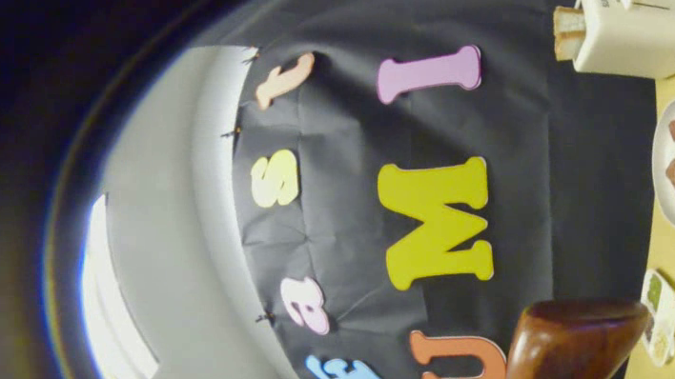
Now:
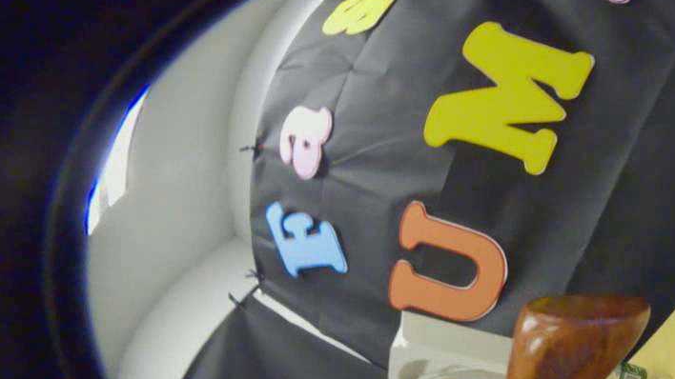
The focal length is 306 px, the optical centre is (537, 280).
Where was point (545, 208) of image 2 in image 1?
[509, 298]
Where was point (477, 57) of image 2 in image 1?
[395, 204]
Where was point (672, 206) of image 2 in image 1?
[600, 262]
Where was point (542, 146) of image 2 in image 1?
[482, 256]
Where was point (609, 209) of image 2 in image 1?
[553, 285]
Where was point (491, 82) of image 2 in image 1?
[418, 221]
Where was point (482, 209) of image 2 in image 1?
[464, 319]
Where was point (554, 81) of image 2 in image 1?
[464, 197]
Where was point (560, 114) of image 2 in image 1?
[482, 224]
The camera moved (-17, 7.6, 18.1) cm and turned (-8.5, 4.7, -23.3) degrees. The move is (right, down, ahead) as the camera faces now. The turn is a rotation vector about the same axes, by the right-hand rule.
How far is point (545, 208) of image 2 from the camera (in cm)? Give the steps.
Same point in image 1: (509, 298)
Lens distortion: too large to triangulate
Depth ≈ 66.6 cm
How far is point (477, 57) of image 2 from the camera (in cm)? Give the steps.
Same point in image 1: (395, 204)
Lens distortion: too large to triangulate
Depth ≈ 47.9 cm
